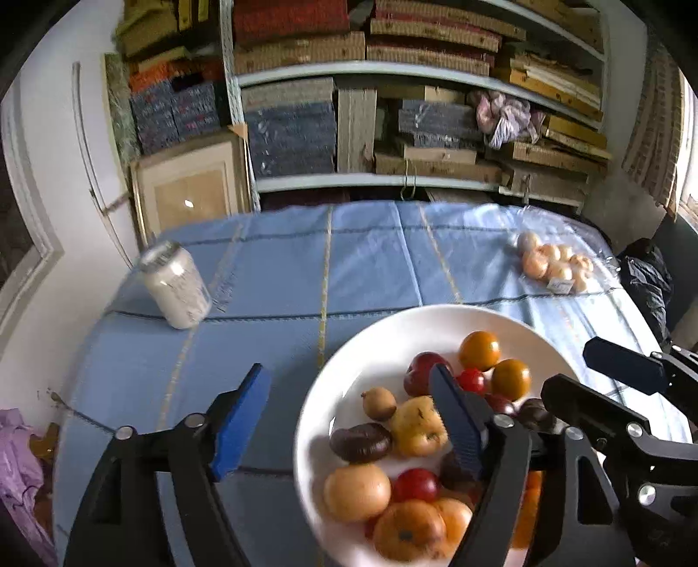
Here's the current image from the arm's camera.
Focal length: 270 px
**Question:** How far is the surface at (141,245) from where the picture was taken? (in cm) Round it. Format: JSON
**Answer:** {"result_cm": 111}

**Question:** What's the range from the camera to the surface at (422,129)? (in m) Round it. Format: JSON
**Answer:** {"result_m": 0.95}

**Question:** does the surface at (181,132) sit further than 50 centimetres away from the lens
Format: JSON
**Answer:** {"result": true}

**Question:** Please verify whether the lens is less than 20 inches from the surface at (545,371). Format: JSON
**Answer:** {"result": true}

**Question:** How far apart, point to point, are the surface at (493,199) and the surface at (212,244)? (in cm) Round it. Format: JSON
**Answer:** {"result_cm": 133}

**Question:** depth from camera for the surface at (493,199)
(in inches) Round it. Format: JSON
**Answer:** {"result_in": 47}

